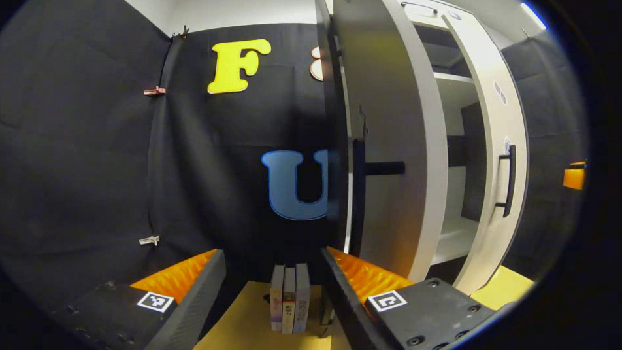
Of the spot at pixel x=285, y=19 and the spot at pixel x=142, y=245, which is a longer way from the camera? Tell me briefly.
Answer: Probably the spot at pixel x=285, y=19.
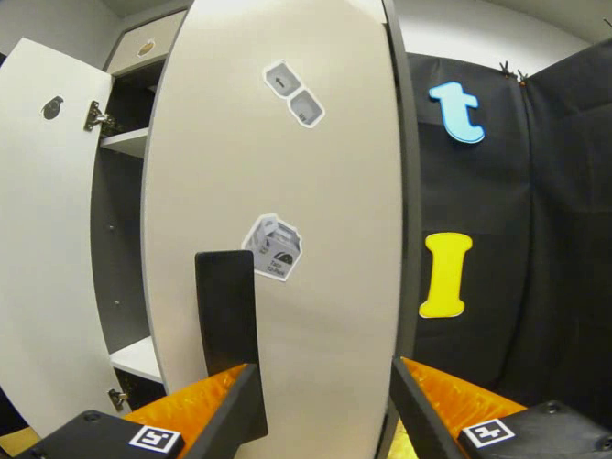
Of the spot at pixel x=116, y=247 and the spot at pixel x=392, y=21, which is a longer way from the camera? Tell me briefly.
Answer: Probably the spot at pixel x=116, y=247.
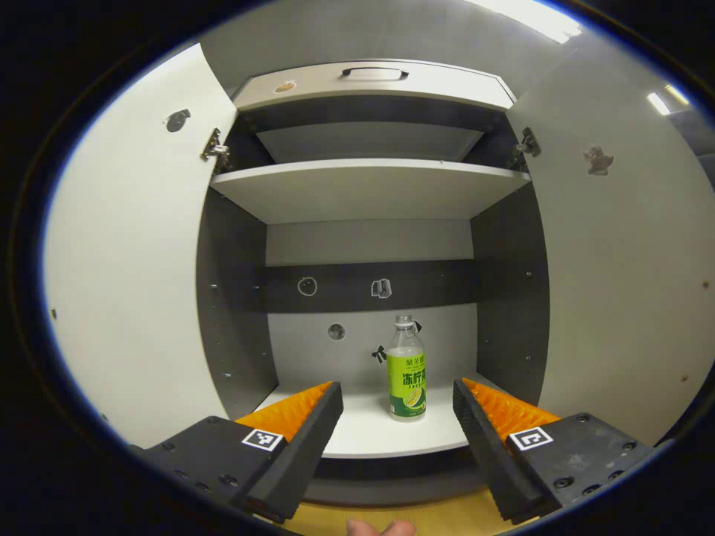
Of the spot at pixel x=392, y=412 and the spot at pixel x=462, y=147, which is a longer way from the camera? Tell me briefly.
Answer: Probably the spot at pixel x=462, y=147.
